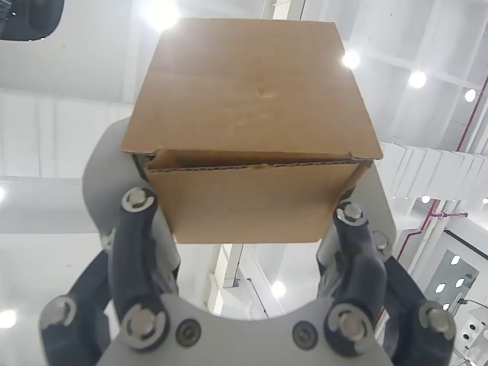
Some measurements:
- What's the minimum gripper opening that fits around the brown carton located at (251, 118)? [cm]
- It's about 8.3 cm across.
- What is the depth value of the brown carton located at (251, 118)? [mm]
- It's about 96 mm away.
